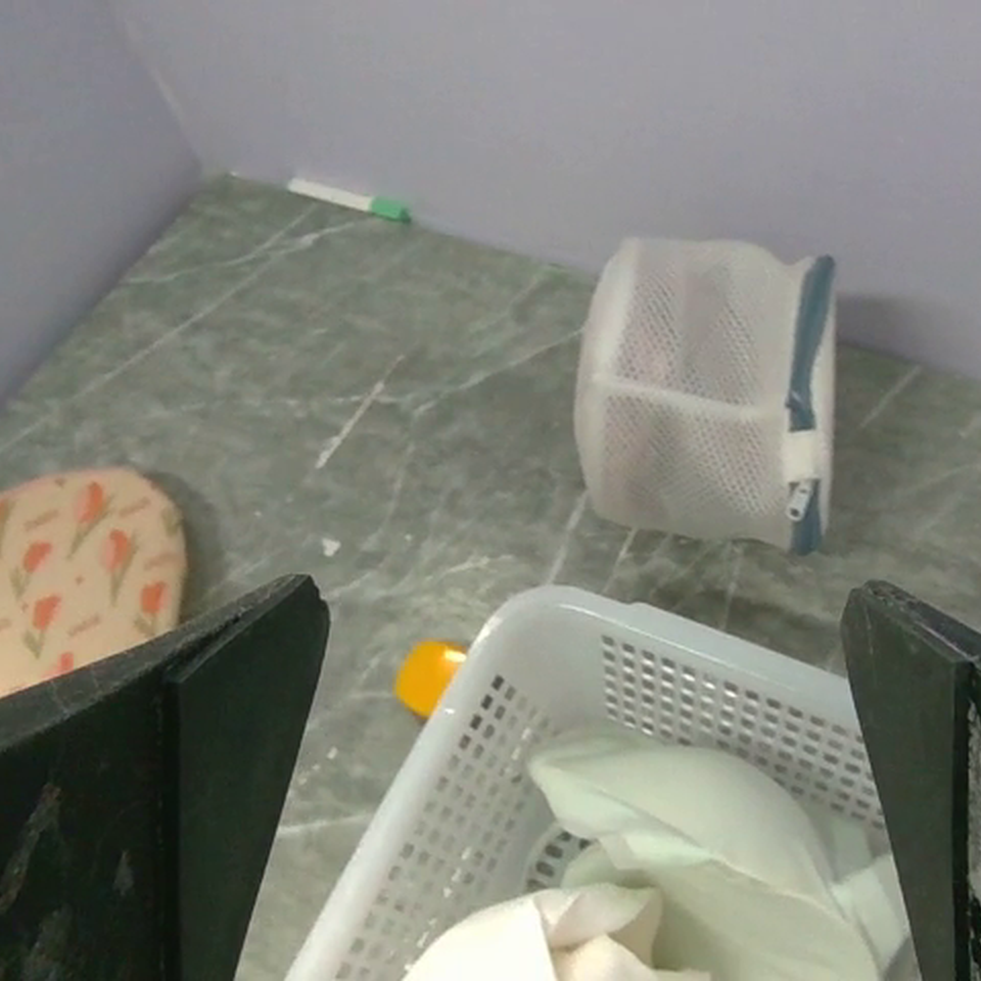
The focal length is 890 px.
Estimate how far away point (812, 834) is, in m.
0.370
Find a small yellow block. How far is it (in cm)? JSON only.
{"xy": [417, 683], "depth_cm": 50.2}
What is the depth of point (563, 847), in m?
0.458
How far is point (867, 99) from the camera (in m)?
0.457
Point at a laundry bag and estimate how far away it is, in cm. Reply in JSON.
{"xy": [706, 372], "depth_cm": 43.8}
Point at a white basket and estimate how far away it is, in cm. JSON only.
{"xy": [585, 659], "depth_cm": 43.8}
